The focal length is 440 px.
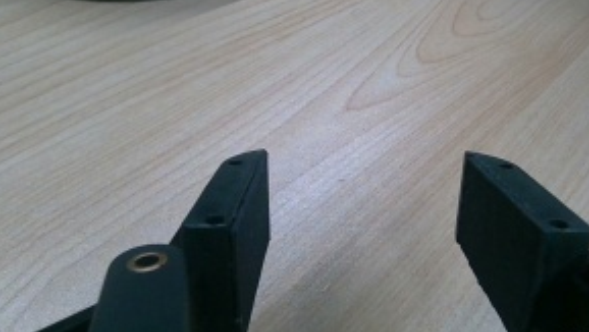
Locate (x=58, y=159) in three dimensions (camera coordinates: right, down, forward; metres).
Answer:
(-0.074, -0.002, 0.143)

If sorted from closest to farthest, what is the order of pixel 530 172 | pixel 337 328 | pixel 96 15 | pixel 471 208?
pixel 471 208
pixel 337 328
pixel 530 172
pixel 96 15

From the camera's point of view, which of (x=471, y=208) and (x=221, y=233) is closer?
(x=221, y=233)

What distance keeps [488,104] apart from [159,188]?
0.128 m

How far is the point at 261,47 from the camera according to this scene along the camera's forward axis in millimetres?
183

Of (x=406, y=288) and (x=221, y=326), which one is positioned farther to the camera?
(x=406, y=288)

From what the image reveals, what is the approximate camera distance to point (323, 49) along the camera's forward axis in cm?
18.5

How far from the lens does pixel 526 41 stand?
0.661 feet

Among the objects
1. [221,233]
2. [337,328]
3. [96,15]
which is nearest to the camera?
[221,233]

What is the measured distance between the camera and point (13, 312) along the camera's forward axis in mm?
114

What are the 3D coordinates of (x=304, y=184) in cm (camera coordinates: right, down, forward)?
(0.4, 0.6, 14.4)

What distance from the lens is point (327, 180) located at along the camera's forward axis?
145 mm

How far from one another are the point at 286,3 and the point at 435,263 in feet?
0.446

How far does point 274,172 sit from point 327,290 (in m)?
0.043

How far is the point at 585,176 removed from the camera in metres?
0.154

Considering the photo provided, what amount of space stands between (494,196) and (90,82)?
14.3 centimetres

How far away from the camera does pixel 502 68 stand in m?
0.188

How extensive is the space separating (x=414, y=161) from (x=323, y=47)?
0.218 ft

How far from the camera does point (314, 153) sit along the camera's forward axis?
152 mm

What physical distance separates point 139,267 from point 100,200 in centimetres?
7.7

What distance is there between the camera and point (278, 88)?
0.554 ft

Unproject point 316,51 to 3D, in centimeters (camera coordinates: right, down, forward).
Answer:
(1.0, -4.8, 18.4)

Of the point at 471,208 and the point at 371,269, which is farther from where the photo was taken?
the point at 371,269
